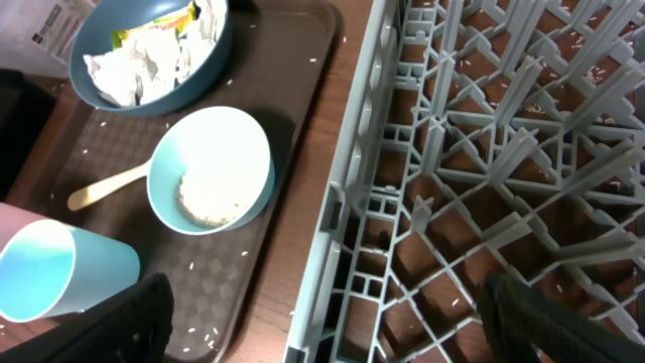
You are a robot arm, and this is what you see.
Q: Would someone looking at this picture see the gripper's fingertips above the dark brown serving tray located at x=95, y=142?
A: no
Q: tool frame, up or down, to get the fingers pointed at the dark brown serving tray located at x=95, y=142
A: down
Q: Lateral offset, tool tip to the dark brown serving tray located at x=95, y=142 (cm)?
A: left by 27.3
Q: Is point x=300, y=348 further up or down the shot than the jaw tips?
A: down
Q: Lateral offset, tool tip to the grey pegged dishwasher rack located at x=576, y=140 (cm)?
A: right by 20.4
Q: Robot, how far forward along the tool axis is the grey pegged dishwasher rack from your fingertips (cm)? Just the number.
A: 17.7
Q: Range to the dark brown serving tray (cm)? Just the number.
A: 39.3
